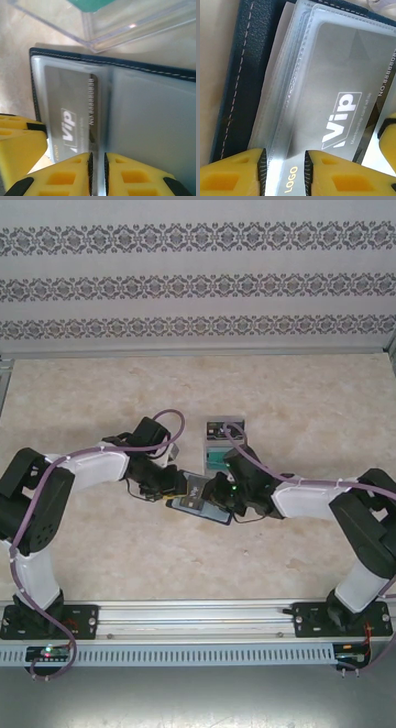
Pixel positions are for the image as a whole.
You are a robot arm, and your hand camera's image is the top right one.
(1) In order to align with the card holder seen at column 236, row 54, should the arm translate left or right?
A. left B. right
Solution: A
